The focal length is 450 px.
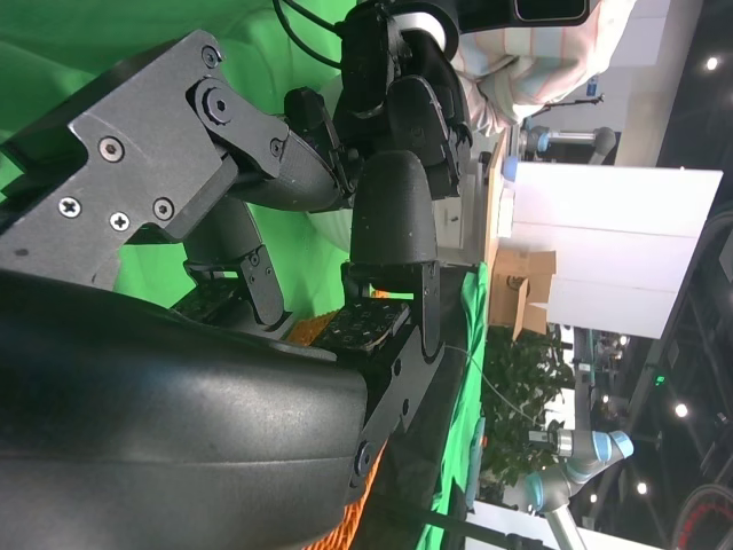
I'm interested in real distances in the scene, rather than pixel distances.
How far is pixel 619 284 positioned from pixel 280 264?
7.951ft

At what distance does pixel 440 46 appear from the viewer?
0.28m

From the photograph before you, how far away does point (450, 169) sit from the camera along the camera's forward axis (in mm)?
240

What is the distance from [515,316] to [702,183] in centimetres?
101.4

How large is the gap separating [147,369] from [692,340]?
557.8 centimetres

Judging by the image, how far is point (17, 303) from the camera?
65 mm

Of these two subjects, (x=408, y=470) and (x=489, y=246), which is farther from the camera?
(x=489, y=246)

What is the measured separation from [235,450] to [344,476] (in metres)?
0.04

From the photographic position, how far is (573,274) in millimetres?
2400

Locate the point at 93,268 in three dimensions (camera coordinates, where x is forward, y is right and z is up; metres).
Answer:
(0.090, -0.057, 0.001)

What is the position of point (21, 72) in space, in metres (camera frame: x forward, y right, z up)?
(0.201, -0.160, 0.092)

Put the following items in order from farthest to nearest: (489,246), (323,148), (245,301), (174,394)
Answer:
(489,246) → (323,148) → (245,301) → (174,394)

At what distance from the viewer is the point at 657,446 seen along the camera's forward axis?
16.293 feet

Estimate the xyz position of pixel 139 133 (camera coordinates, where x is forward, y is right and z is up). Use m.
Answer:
(0.098, -0.052, 0.031)

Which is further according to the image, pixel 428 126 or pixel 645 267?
pixel 645 267

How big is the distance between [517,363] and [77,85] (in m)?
4.21

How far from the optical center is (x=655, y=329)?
2492 mm

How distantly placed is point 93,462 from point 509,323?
2.38 metres

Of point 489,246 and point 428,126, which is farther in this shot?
point 489,246

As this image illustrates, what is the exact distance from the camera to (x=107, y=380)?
0.07 m

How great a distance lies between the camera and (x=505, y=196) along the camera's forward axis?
2132 millimetres

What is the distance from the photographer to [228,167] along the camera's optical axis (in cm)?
12.6

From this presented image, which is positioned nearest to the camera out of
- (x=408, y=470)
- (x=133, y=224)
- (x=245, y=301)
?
(x=133, y=224)
